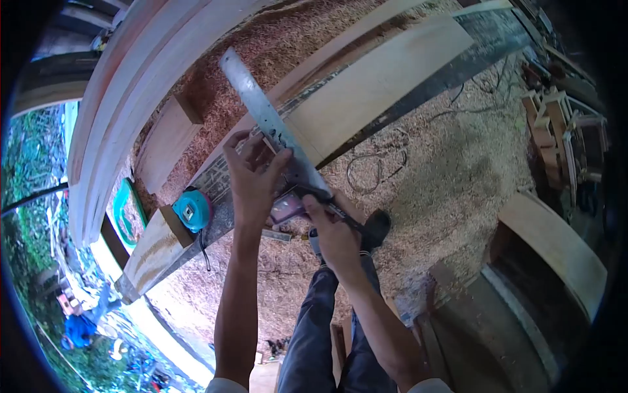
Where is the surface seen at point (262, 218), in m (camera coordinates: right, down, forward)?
(-0.061, 0.028, 0.257)

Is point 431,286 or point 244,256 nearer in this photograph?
point 244,256

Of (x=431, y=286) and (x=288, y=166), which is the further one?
(x=431, y=286)

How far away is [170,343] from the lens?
141.6 cm

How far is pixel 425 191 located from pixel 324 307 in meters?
0.670

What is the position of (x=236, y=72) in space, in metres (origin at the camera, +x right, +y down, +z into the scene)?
(-0.117, -0.201, 0.265)

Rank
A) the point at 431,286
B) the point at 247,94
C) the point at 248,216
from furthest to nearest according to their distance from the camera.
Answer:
the point at 431,286 → the point at 247,94 → the point at 248,216

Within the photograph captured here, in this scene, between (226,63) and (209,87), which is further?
(209,87)

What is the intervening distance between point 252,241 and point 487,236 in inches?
47.21

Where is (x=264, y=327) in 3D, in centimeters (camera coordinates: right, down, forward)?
(-31.1, 91.0, 117.3)

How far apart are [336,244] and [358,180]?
667 millimetres

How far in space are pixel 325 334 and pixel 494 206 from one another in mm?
1026

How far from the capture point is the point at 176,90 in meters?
0.777

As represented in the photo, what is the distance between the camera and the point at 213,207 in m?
0.372

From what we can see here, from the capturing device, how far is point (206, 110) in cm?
67.0

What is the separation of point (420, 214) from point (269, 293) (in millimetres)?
957

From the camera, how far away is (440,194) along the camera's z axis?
814 mm

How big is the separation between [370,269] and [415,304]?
0.500 metres

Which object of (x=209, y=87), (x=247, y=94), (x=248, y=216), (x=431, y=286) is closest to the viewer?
(x=248, y=216)

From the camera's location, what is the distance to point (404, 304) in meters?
0.924

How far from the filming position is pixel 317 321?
1.765 ft

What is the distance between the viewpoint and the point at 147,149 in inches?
27.71

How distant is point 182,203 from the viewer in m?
0.341
